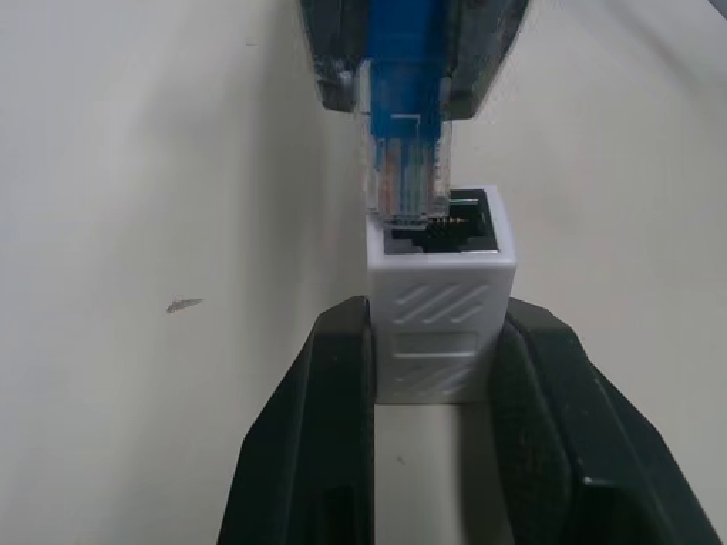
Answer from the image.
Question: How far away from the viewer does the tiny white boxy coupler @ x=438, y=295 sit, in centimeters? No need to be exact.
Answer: Approximately 8 centimeters.

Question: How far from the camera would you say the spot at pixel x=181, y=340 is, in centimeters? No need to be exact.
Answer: The depth is 10 centimeters.

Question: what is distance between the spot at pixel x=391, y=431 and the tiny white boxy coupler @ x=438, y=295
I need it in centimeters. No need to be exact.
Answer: Roughly 3 centimeters in a straight line.

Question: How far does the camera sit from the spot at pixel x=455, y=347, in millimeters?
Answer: The depth is 85 millimeters.

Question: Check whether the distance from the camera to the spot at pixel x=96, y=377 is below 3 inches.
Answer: no

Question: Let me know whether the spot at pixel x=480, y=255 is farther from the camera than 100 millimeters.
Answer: no

